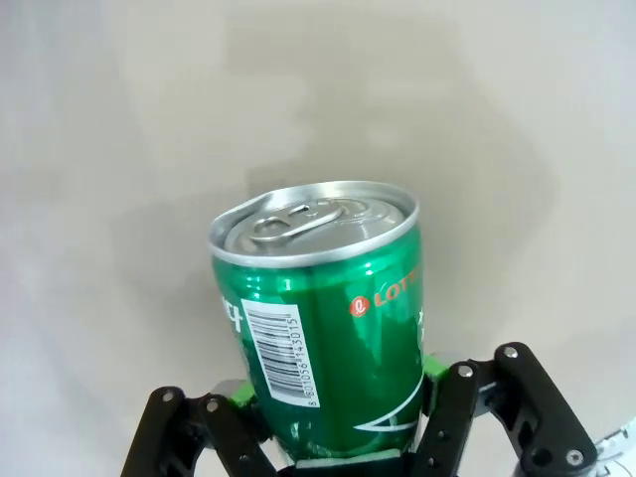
The depth at the point at (x=92, y=413) is 18.3 cm.
The depth at the point at (x=352, y=130) is 11.8 cm.
The depth at the point at (x=111, y=230) is 13.1 cm.
The depth at the point at (x=390, y=286) is 8.6 cm.
The depth at the point at (x=618, y=237) is 13.7 cm.
The depth at the point at (x=390, y=244) is 8.4 cm.
From the lens, the point at (x=296, y=15) is about 10.1 cm away.
